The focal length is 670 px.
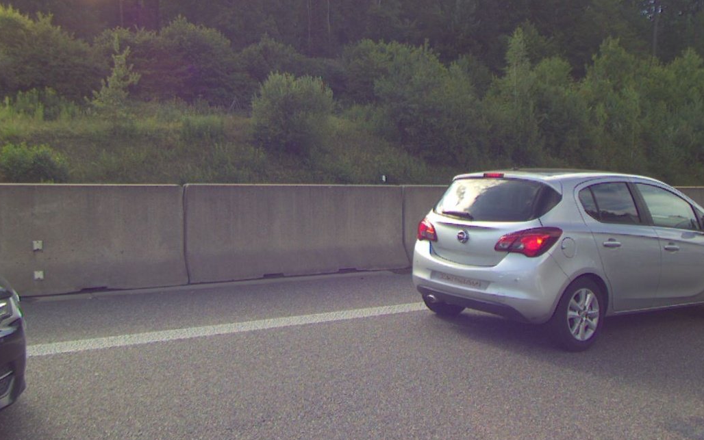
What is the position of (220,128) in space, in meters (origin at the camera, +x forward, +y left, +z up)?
(34.13, 6.84, 4.52)

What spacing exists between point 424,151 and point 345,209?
3163cm

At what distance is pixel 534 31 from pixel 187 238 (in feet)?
238

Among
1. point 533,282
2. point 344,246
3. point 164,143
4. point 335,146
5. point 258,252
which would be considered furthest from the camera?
point 335,146

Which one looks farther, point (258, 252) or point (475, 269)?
point (258, 252)

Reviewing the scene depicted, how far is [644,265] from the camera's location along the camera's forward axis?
20.7 feet

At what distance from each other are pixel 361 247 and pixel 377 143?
30309 millimetres

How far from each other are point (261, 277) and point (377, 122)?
33.4 m

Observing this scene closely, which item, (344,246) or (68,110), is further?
(68,110)

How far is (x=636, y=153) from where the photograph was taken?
2012 inches

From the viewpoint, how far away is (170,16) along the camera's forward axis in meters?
40.2

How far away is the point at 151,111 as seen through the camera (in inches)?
1418

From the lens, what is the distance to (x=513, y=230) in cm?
591

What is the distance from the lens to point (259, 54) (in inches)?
1727

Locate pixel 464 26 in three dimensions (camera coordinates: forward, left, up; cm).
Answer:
(7754, -1276, 2127)

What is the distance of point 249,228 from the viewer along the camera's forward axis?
875cm

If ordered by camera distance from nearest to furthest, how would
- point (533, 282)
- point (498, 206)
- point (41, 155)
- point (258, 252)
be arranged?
point (533, 282), point (498, 206), point (258, 252), point (41, 155)

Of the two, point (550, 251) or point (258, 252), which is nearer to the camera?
point (550, 251)

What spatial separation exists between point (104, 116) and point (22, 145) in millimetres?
7389

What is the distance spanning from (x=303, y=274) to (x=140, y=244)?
2.16 m

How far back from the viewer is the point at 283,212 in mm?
9063

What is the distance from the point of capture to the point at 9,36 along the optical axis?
3644cm

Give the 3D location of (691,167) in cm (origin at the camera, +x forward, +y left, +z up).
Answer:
(5644, -2641, 407)
